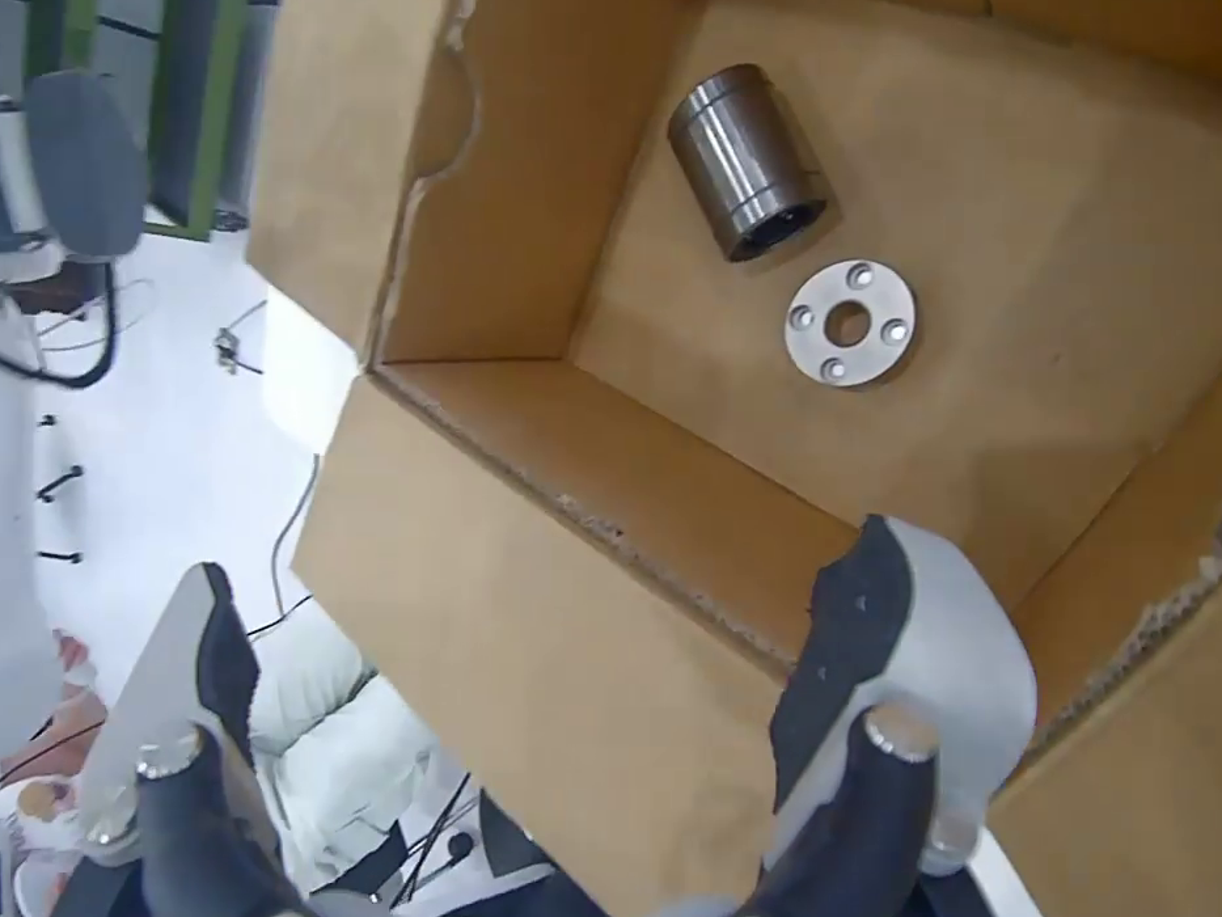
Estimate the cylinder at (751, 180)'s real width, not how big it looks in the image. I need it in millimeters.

About 51 mm.

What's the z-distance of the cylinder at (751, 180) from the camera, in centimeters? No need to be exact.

Approximately 27 cm.

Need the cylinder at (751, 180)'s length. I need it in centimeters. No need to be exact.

I make the cylinder at (751, 180) about 8 cm.

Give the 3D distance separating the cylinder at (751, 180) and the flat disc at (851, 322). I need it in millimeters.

Just about 83 mm.

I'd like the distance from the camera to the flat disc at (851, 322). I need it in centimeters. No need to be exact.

It's 30 cm away.

